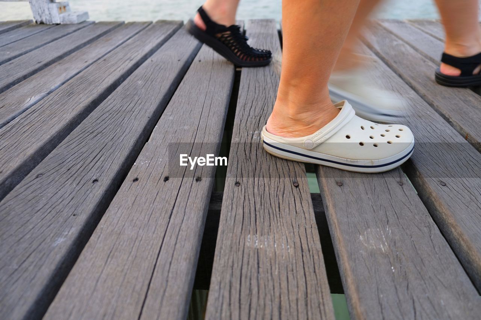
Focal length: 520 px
**Across, is the white clog shoe @ (347,144) bigger than 30 cm? (yes/no)**
No

**What's the actual width across the black sandal @ (229,42)? Roughly is fine.**
9 cm

**What distance is the black sandal @ (229,42) from the camera at? Roughly is fine.**
136 cm

